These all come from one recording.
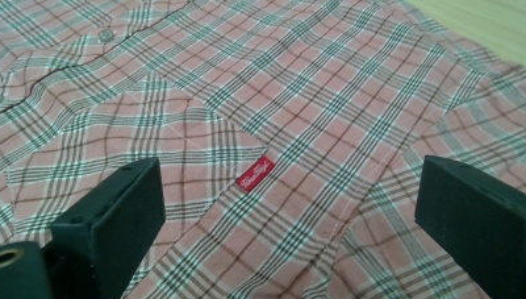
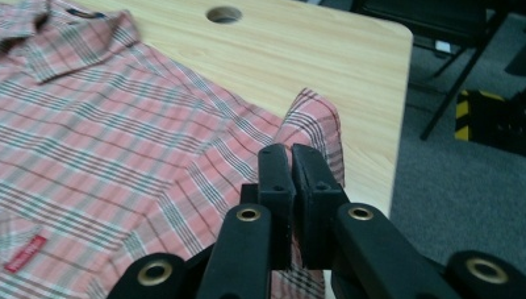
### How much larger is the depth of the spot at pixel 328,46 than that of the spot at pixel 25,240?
16.5 centimeters

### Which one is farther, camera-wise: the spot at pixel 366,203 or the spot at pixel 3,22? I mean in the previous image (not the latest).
the spot at pixel 3,22

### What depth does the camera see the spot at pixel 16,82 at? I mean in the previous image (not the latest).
19.6 centimeters

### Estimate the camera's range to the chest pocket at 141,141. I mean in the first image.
16.8 centimeters

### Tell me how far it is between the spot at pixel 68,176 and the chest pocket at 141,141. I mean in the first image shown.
4.3 centimeters

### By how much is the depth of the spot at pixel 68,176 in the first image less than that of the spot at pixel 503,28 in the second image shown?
153.3 centimeters

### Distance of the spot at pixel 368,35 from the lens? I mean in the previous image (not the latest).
23.0 centimeters

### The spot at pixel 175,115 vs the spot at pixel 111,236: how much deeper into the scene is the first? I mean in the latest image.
7.3 centimeters

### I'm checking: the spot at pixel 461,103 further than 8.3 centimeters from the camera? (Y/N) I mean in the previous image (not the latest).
Y

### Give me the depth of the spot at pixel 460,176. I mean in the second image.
102.3 centimeters

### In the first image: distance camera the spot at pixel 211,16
24.2 centimeters

